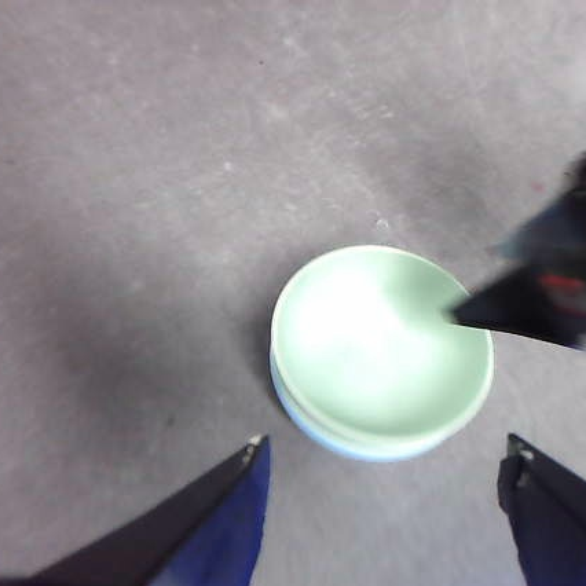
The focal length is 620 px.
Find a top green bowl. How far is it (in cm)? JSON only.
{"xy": [372, 361], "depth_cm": 44.0}
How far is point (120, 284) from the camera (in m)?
0.450
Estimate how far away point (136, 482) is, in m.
0.394
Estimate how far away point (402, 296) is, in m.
0.450
